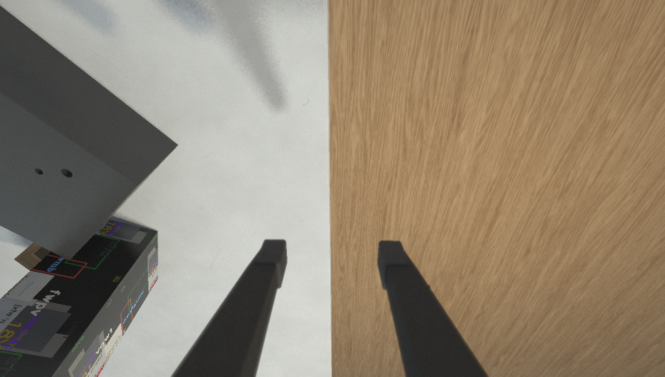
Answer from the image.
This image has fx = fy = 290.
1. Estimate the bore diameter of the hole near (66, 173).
About 0.006 m
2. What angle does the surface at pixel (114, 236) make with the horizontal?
About 90 deg
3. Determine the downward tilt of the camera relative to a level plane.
About 55 deg
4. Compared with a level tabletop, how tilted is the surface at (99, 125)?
About 90 deg
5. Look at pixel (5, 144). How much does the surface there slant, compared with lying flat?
About 0 deg
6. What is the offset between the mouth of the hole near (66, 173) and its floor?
About 0.004 m
